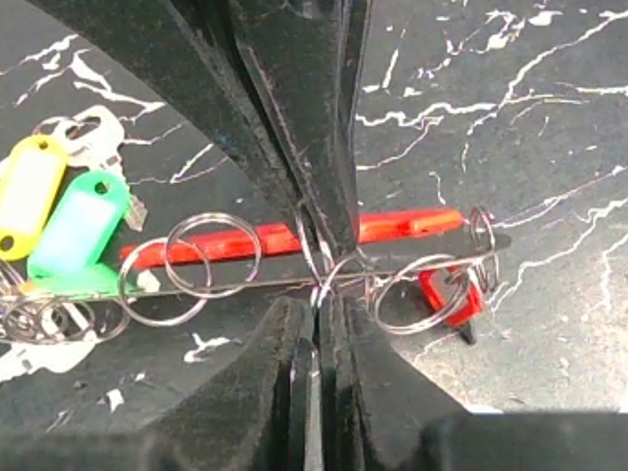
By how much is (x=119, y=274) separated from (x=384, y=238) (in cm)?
9.5

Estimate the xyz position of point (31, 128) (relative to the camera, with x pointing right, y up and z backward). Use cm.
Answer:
(-10.8, 4.1, -27.6)

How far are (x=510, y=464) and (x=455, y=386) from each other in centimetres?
21.6

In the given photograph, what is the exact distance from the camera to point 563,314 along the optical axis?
25.1 centimetres

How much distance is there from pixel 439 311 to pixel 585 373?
5.4 centimetres

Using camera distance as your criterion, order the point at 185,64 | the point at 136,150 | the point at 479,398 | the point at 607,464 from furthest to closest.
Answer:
the point at 136,150, the point at 479,398, the point at 185,64, the point at 607,464

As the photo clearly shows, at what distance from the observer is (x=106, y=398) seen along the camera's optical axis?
24.6cm

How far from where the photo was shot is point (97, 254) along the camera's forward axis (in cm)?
25.8

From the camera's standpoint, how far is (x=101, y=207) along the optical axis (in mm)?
259

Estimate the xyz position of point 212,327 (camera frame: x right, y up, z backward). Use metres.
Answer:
(-0.035, -0.032, -0.253)

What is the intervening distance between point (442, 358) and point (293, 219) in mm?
109

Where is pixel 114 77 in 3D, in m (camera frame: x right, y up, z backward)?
(-0.078, 0.062, -0.282)

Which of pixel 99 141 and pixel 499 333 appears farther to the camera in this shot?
pixel 99 141

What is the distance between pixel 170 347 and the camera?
0.25m

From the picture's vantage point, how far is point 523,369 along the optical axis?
24.6cm

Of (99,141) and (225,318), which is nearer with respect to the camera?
(225,318)

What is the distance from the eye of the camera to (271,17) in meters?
0.11

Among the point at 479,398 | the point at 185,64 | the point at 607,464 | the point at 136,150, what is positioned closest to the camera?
the point at 607,464

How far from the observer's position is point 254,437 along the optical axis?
0.08m

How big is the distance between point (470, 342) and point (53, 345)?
0.14 meters

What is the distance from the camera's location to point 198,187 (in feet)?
0.88

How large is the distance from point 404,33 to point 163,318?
0.474 ft

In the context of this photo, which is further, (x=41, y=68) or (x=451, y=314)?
(x=41, y=68)
